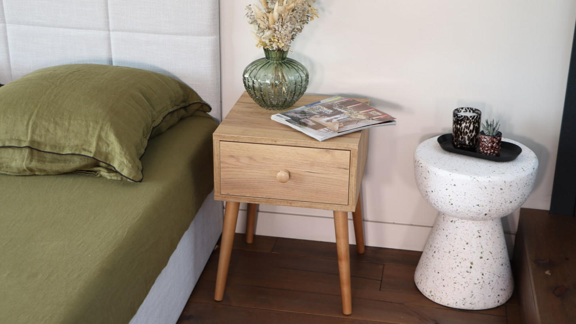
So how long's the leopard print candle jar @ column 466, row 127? 12 centimetres.
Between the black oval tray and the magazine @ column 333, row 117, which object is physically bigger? The magazine.
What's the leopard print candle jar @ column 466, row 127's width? 8 centimetres.
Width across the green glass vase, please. 19 centimetres.
